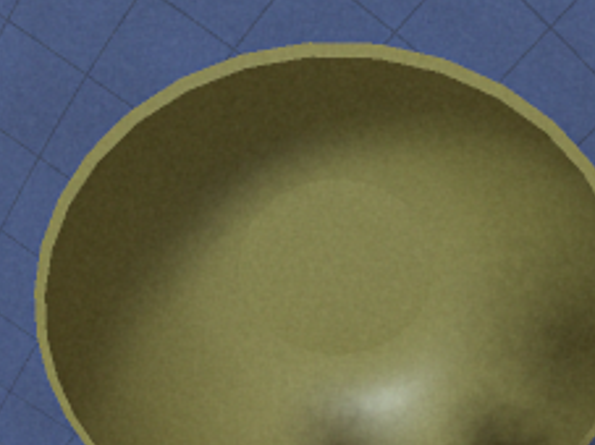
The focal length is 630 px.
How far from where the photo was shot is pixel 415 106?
0.527 ft

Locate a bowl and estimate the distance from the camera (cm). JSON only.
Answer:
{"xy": [334, 297], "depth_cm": 20.8}

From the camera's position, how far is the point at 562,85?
180 mm

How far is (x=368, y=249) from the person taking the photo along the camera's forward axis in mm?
201

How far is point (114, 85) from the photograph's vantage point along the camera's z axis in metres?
0.189

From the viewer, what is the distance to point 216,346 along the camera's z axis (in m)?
0.211

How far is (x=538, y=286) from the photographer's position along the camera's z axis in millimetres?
180
